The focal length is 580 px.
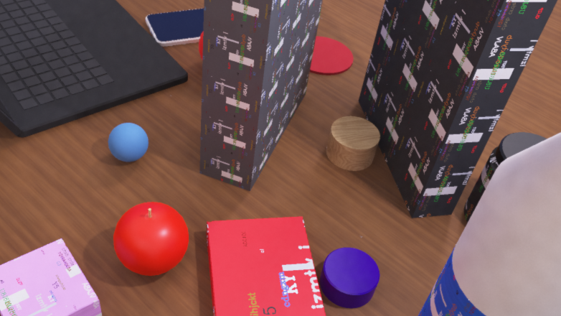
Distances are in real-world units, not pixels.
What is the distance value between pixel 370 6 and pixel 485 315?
0.68 m

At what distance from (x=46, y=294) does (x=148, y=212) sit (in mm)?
108

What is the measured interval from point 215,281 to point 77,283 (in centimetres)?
11.9

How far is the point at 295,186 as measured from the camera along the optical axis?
0.66 metres

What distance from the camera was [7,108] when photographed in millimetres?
674

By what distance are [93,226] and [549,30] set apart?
801 mm

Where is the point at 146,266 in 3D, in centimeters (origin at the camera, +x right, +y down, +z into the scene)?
(-11.8, 9.6, 51.7)

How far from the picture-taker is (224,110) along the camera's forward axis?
57.7 centimetres

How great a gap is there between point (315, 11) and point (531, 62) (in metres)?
0.42

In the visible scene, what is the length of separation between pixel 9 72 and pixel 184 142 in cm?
23.9

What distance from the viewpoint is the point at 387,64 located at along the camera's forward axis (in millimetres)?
680

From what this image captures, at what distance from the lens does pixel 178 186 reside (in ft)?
2.08

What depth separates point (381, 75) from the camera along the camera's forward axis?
27.48 inches

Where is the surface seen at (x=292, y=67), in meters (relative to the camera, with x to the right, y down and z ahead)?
(0.013, -0.099, 0.640)

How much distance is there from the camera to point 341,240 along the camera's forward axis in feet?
1.99

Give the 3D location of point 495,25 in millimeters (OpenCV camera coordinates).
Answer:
(173, -107, 471)

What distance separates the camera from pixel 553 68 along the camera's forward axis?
2.932 feet

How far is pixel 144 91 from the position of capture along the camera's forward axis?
72.7cm
